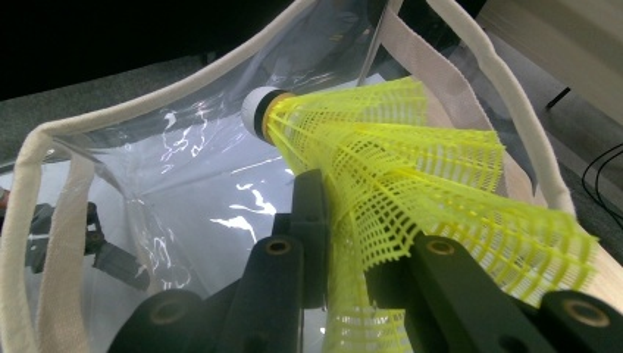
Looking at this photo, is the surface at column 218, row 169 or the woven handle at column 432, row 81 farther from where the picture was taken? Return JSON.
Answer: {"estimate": "surface at column 218, row 169"}
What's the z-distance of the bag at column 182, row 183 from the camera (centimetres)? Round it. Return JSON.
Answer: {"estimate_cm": 34}
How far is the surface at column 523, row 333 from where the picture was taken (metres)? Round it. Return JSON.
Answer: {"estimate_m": 0.05}
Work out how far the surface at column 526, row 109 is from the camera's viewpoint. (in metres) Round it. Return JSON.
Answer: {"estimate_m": 0.15}
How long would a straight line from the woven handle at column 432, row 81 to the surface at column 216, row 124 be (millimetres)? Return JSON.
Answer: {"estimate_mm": 254}
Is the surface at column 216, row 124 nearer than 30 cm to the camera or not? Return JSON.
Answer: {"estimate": false}
